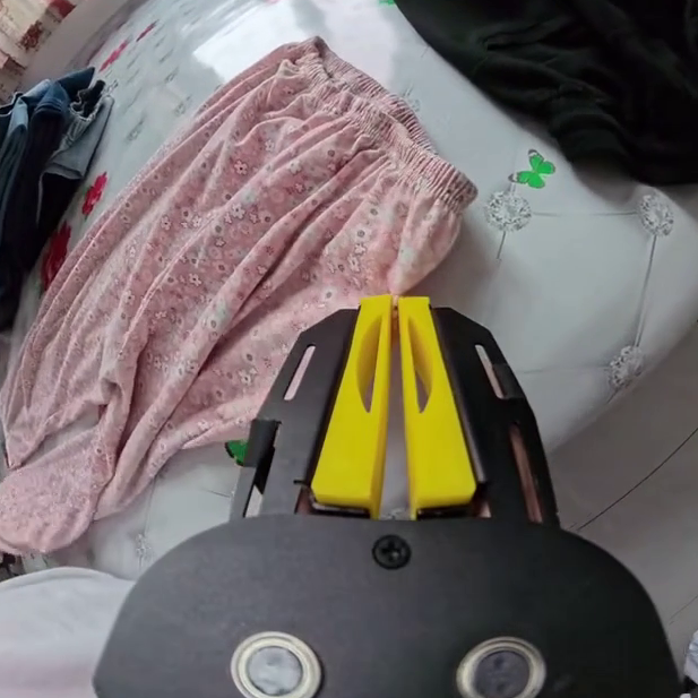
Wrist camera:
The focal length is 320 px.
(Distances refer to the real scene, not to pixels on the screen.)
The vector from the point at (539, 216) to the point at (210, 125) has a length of 35cm.
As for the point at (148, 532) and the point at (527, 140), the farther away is the point at (148, 532).
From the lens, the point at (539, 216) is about 19cm away.
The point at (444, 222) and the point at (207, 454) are 27cm apart.
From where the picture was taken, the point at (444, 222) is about 17cm away.
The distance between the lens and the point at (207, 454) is 27cm.
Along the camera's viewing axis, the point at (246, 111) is 26cm out.
